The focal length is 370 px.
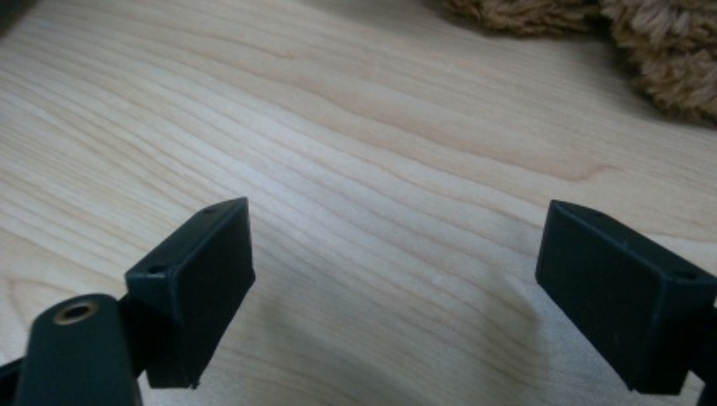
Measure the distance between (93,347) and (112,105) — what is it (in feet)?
0.458

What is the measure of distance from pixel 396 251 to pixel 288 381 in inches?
1.97

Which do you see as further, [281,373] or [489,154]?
[489,154]

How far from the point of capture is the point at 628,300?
0.215 ft

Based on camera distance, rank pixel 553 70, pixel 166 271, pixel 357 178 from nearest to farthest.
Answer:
pixel 166 271, pixel 357 178, pixel 553 70

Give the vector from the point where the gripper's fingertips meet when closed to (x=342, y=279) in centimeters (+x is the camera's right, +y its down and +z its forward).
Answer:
(-1.4, 1.8, 0.4)

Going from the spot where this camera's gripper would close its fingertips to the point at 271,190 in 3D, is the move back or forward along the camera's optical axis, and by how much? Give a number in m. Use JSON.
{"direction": "forward", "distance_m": 0.021}

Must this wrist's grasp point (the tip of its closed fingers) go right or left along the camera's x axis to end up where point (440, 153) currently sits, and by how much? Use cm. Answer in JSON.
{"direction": "right", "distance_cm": 2.3}

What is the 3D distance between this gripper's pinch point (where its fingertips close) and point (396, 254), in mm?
13

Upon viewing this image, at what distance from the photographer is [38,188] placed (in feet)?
0.441

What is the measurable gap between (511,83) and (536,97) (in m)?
0.012

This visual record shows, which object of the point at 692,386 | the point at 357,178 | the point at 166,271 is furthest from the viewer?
the point at 357,178

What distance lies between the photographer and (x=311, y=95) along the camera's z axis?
15.7 centimetres

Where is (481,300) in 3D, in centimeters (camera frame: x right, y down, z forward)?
(3.7, 3.0, 11.2)

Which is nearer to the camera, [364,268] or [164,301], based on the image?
[164,301]

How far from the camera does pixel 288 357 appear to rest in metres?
0.105

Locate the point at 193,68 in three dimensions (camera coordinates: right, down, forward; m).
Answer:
(-0.075, -0.061, 0.167)

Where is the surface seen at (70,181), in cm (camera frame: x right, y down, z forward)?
(-10.8, -0.8, 13.6)

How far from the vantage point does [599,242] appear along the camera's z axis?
0.072 m

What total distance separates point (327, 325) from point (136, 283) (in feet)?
0.201

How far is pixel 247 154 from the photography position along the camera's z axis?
0.464 ft

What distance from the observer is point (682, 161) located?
5.32 inches

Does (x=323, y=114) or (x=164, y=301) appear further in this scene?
(x=323, y=114)

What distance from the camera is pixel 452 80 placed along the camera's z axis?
0.160 meters

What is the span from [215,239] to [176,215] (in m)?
0.064

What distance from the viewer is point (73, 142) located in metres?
0.145

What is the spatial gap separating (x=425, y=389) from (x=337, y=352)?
1.03 inches
